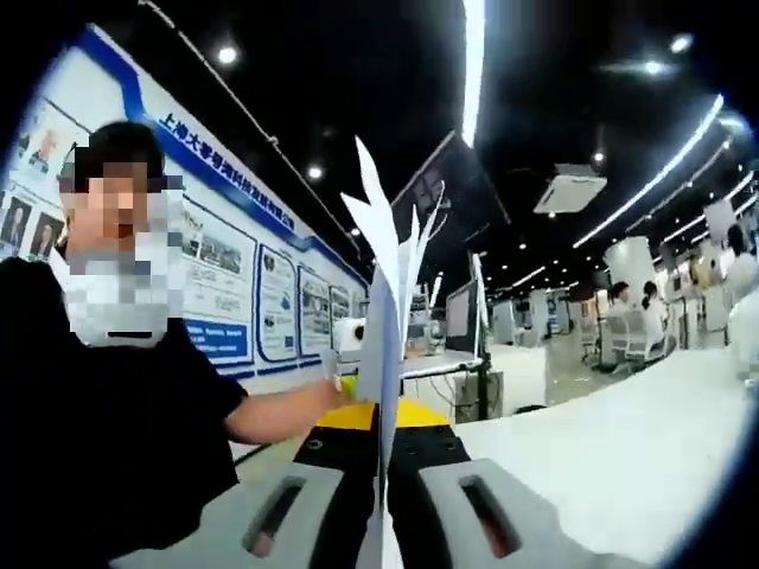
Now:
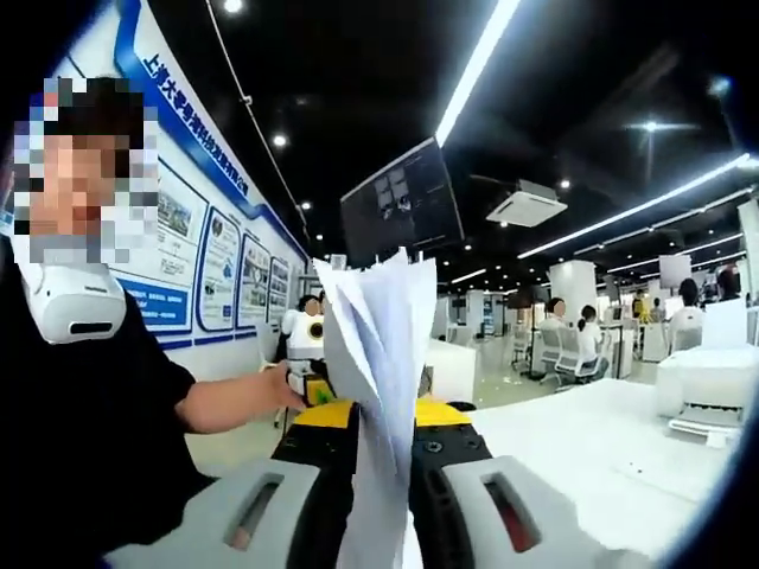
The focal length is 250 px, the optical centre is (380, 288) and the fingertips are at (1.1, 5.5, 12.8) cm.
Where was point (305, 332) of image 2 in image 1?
[350, 335]
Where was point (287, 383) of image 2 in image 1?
[336, 392]
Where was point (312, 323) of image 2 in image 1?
[356, 325]
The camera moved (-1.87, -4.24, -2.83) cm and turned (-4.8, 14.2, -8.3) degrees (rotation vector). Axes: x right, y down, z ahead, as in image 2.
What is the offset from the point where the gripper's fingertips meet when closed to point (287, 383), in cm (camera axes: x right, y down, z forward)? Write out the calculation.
In image 1: (336, 392)
Lens distortion: too large to triangulate
Estimated depth ≈ 32.3 cm
Right of the camera ≈ -13.4 cm
Down from the camera ≈ 13.7 cm
From the fingertips = (right, down, depth) - fingertips = (-13.4, 13.7, 32.3) - (1.1, 5.5, 12.8) = (-14.5, 8.2, 19.5) cm
Between the fingers? no
